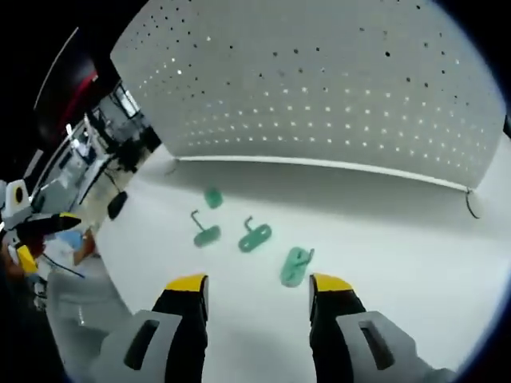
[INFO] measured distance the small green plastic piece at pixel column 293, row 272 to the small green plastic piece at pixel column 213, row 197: 0.176 m
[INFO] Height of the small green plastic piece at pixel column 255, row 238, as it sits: 0.017 m
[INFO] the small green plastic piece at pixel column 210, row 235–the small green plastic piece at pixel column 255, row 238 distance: 0.073 m
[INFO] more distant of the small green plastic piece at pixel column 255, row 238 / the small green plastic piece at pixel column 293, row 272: The small green plastic piece at pixel column 255, row 238
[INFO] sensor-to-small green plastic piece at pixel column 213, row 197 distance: 0.277 m
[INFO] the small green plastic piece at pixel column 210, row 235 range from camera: 0.232 m
